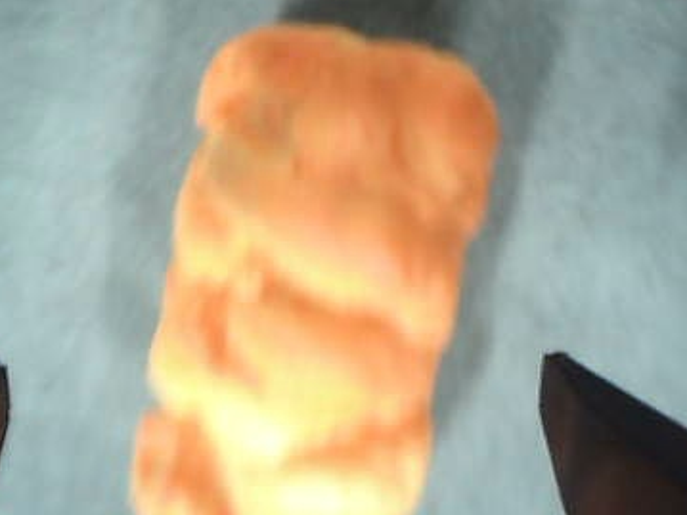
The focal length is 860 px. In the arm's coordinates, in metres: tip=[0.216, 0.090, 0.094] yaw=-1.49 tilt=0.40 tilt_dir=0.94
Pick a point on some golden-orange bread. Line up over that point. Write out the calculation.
Golden-orange bread: at (332, 200)
Where the gripper would land: (304, 356)
Offset right in the picture ≈ 0.002 m
Offset up in the picture ≈ 0.025 m
Picture right, in the arm's axes = (cos(yaw), sin(yaw)) = (cos(-1.49), sin(-1.49)) = (0.081, -0.997)
Picture up, in the arm's axes = (-sin(yaw), cos(yaw)) = (0.997, 0.081)
Move = offset right × picture right + offset up × picture up = 0.002 × (0.081, -0.997) + 0.025 × (0.997, 0.081) = (0.025, 0.000) m
Goal = tip + move = (0.216, 0.090) + (0.025, 0.000) = (0.241, 0.090) m
Length of the move = √(0.025² + 0.000²) = 0.025 m
Already lined up (within 0.02 m)? 0.025 ≥ 0.02, so no
